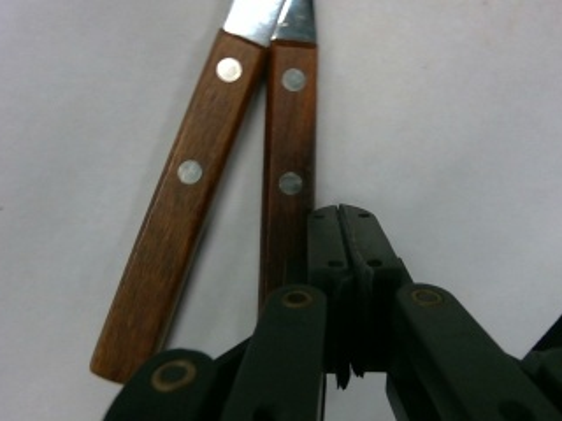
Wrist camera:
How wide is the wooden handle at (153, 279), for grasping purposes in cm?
1.5 cm
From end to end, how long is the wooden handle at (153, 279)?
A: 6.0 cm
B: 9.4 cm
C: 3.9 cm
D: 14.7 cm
B
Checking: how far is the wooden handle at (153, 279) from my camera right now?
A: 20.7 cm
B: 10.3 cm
B
